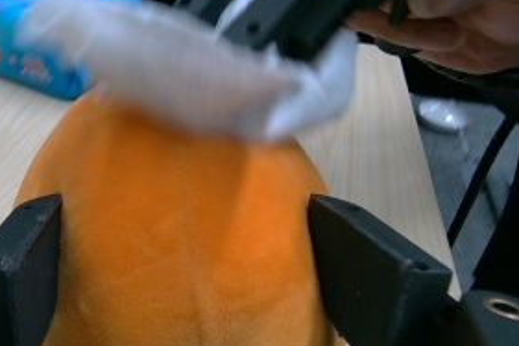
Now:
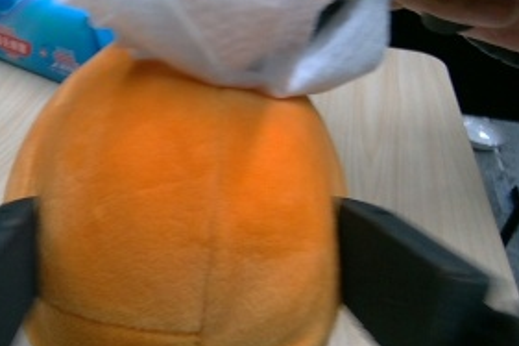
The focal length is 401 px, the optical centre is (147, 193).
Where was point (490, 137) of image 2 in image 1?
[456, 120]
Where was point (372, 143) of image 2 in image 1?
[331, 135]
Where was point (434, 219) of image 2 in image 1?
[387, 205]
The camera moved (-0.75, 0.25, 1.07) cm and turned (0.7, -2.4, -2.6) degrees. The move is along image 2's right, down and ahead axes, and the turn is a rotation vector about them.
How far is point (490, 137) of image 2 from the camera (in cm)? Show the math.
In image 1: (456, 120)
Lens distortion: small
Without the rotation = (456, 120) rotated by (-0.7, 2.4, 2.6) degrees = (486, 138)
Parallax in x = 486 - 490 = -4 px, too small to triangulate
Depth by eye ≈ 128.9 cm
